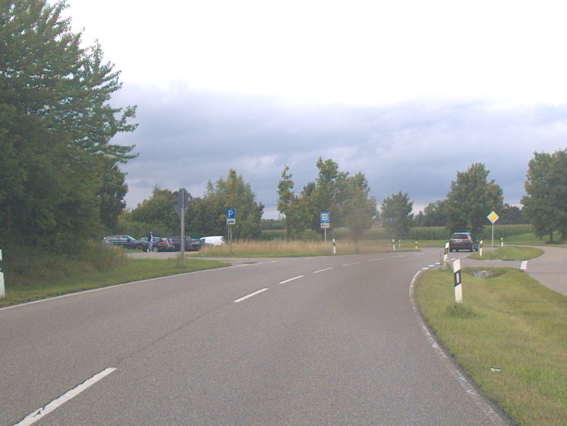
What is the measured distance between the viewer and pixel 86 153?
23748mm

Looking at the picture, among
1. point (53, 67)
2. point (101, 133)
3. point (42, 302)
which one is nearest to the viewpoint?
point (42, 302)

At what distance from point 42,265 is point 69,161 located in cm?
350

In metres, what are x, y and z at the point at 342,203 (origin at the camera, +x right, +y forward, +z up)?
(5.62, 72.09, 0.84)

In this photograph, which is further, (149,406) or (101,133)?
(101,133)

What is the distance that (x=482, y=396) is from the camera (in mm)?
7227

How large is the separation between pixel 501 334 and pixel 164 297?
7.95 meters

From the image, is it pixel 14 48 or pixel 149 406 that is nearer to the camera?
pixel 149 406

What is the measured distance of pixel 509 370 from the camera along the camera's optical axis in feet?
27.1

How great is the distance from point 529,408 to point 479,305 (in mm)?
9582

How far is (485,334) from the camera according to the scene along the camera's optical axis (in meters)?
11.3

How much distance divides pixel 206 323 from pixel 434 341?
12.3 feet

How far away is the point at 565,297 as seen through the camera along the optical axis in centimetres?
1840

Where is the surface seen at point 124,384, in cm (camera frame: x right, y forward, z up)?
(-158, 748, -162)

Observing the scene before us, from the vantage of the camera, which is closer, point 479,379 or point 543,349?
point 479,379

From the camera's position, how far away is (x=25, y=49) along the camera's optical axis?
2356 cm

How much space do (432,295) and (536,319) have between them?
3983 millimetres

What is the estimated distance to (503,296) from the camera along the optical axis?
1937 cm

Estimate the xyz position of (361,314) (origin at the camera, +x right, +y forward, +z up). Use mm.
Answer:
(1463, 14146, -1805)

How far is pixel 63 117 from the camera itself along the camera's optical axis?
24.6 metres

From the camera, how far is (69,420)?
5.97 metres

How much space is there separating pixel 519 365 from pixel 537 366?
0.19 m

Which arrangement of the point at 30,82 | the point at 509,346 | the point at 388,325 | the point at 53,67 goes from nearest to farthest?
the point at 509,346 → the point at 388,325 → the point at 30,82 → the point at 53,67
